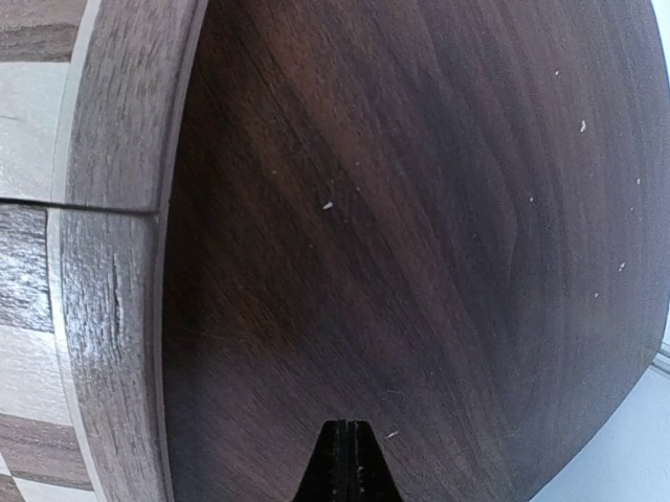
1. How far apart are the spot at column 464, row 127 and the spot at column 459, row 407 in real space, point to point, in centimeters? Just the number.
12.8
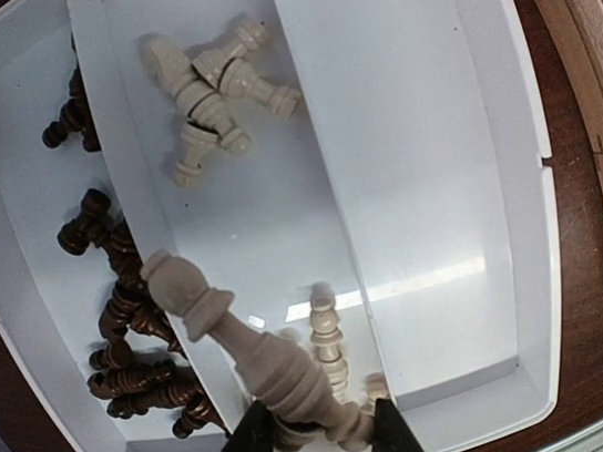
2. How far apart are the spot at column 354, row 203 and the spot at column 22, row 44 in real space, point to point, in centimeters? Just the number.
19.0
